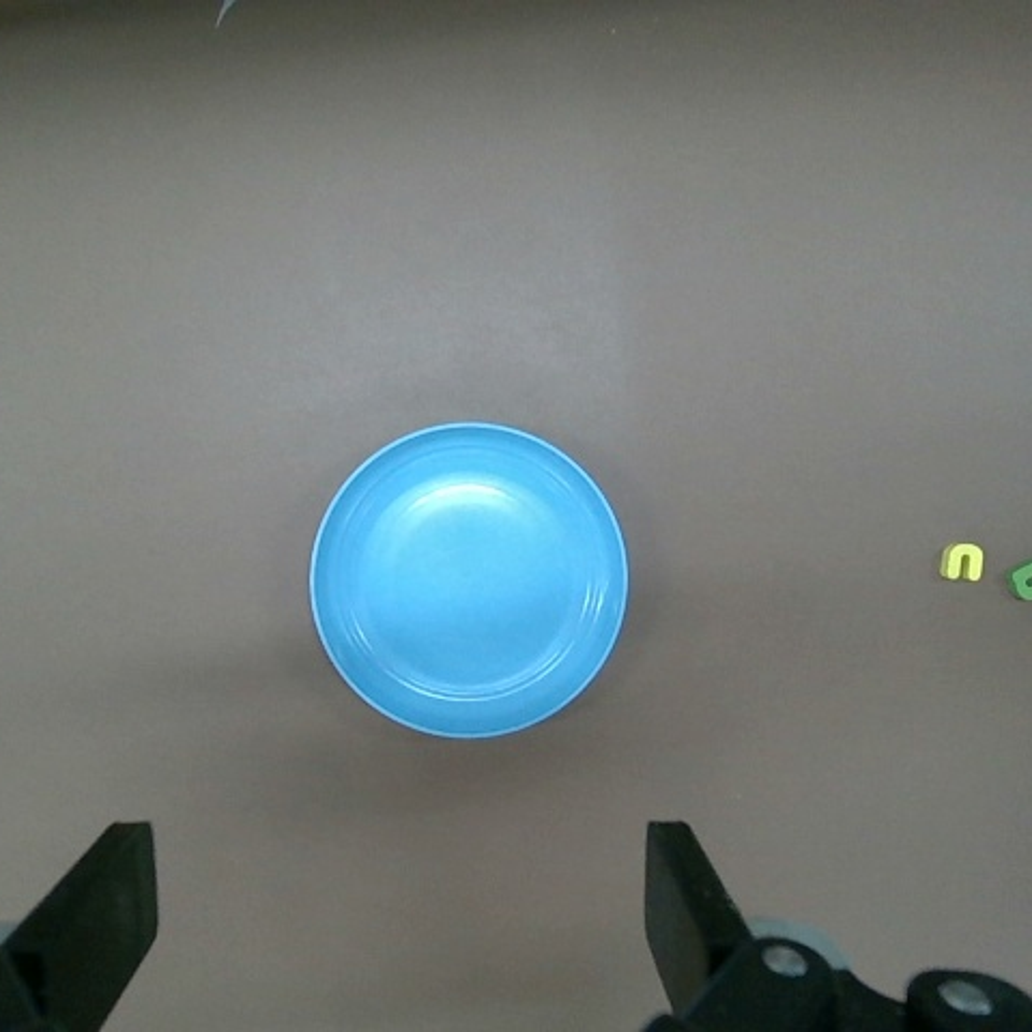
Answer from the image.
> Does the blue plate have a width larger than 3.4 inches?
yep
